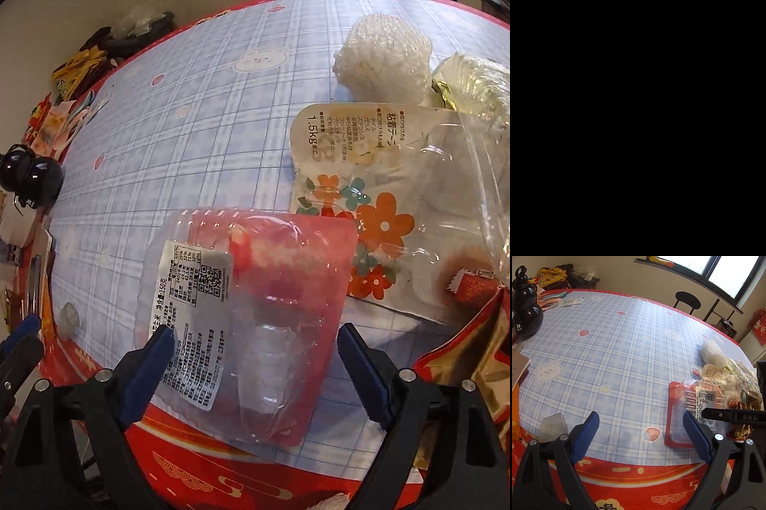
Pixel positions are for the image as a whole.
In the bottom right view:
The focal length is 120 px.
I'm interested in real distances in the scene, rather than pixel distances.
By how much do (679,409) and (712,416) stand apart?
0.206ft

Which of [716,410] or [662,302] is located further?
[662,302]

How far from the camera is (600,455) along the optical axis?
160 mm

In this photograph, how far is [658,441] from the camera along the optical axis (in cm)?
19.4

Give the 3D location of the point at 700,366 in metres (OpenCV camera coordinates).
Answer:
(0.182, -0.050, 0.323)

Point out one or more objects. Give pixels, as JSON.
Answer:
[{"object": "window", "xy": [725, 273]}]

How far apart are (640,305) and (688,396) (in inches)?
16.46

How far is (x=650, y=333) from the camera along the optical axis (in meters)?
0.337

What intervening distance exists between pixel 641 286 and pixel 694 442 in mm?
1348

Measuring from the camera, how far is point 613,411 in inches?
7.97

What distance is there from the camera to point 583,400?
0.646 feet

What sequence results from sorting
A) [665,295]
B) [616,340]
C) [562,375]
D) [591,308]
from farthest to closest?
[665,295] > [591,308] > [616,340] > [562,375]

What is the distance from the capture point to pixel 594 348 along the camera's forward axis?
25.8 cm

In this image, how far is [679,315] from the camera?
47.3 cm

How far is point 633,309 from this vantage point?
393mm

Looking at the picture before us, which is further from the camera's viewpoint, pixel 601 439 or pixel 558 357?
pixel 558 357

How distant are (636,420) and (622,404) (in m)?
0.040

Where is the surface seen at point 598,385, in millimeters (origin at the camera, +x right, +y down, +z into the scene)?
(-77, 5, 219)
